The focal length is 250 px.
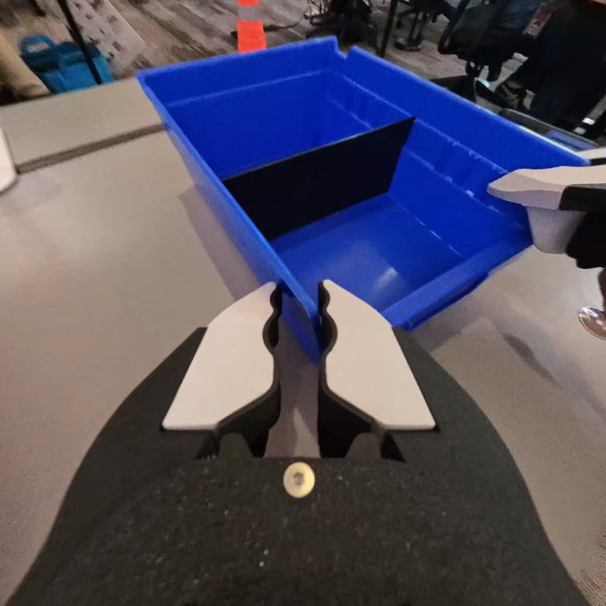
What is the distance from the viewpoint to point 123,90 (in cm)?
40.6

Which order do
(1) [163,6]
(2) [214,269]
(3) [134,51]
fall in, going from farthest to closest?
(1) [163,6] → (3) [134,51] → (2) [214,269]

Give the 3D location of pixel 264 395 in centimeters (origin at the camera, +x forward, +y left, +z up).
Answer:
(6.9, 1.0, -2.5)

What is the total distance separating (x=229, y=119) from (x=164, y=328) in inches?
9.02

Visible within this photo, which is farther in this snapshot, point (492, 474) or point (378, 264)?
point (378, 264)

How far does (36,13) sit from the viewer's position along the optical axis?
2.37 metres

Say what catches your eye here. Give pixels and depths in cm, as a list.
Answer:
- grey table (98, 262): 24.3 cm
- empty blue bin (249, 88): 26.3 cm
- black divider (314, 183): 23.1 cm

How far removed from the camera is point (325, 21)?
238.2 cm

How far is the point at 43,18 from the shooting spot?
7.576 ft

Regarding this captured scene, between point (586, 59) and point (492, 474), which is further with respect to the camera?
point (586, 59)

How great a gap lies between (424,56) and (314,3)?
55.50 inches

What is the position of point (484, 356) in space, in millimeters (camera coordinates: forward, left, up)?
(214, -153, -45)

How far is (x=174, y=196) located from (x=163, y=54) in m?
2.75

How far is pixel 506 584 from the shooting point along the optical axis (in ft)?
0.12

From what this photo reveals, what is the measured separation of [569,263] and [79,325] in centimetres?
47.4

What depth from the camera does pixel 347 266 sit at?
24.4cm

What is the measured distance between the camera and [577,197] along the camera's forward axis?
14.8cm

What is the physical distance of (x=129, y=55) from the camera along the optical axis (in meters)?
1.58
